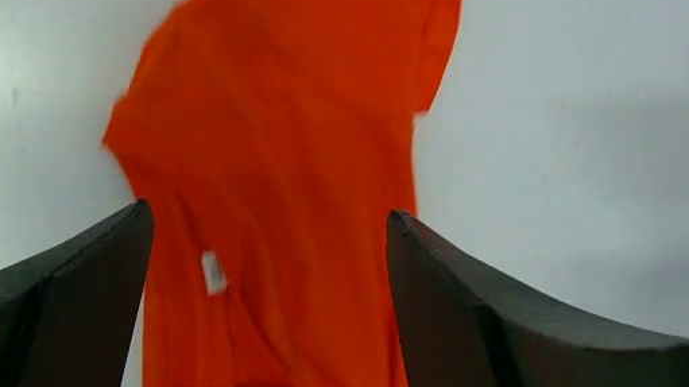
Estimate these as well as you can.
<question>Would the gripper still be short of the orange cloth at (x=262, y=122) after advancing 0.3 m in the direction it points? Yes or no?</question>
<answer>No.</answer>
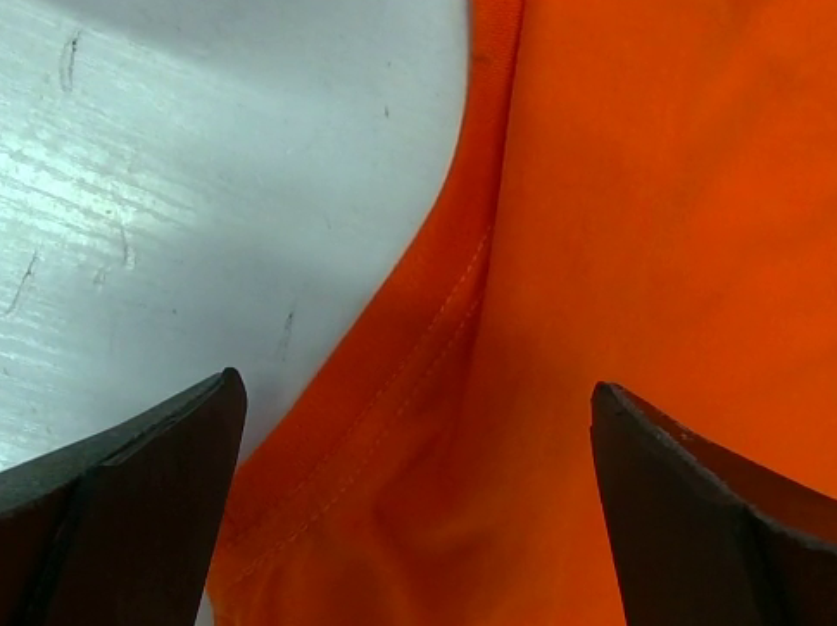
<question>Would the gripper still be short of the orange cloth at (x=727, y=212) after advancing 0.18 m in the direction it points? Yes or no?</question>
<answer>No.</answer>
